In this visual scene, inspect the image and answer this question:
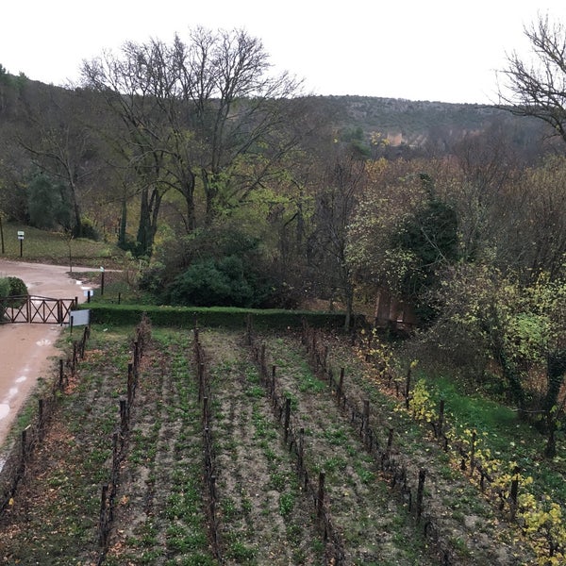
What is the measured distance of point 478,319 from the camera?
13.0 meters

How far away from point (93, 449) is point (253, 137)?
18931 mm

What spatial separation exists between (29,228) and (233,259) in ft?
69.9

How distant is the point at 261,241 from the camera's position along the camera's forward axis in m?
22.5

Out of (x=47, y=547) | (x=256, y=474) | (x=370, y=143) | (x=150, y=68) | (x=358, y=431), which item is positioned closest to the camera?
(x=47, y=547)

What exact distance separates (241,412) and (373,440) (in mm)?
3084

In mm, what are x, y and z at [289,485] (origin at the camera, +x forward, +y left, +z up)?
(9469, -107, -3540)

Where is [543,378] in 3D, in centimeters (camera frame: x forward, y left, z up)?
(1373, -662, -243)

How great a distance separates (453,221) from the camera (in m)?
19.0

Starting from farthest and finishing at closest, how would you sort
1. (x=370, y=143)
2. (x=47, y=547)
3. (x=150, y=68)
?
1. (x=370, y=143)
2. (x=150, y=68)
3. (x=47, y=547)

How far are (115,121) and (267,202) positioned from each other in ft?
37.3

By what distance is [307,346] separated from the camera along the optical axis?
1775 cm

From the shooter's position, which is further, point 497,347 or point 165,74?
point 165,74

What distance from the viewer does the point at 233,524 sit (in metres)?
8.28

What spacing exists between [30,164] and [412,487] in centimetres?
3553

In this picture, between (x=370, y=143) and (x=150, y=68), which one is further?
(x=370, y=143)

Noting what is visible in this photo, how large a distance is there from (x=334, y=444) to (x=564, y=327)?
5672 mm

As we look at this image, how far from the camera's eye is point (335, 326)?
821 inches

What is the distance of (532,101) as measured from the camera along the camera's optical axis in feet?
55.4

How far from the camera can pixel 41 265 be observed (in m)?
29.0

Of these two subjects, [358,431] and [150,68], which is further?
[150,68]

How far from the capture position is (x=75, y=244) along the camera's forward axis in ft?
112

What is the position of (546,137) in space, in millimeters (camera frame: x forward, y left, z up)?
(16859, -8212, 4539)
